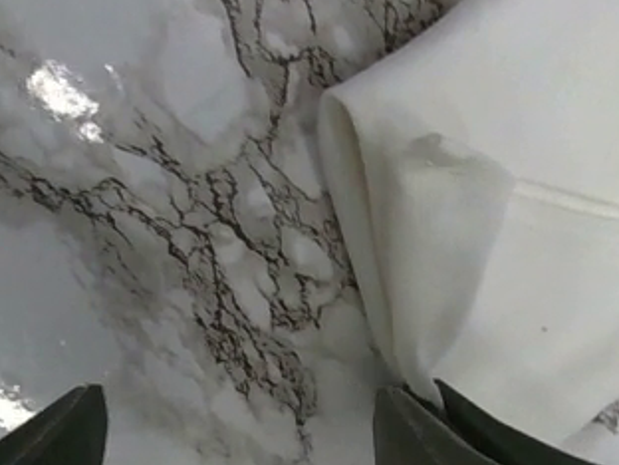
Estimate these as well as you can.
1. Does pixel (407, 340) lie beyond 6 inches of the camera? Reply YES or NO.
YES
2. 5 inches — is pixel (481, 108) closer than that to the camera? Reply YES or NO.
NO
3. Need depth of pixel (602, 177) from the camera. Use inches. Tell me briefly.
Estimated at 12.3 inches.
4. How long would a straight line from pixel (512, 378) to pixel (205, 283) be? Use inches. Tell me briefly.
6.4 inches
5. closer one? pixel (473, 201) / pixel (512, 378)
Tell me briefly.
Pixel (473, 201) is in front.
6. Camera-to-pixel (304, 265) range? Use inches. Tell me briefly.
Close to 9.6 inches.
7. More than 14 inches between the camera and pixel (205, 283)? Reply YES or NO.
NO
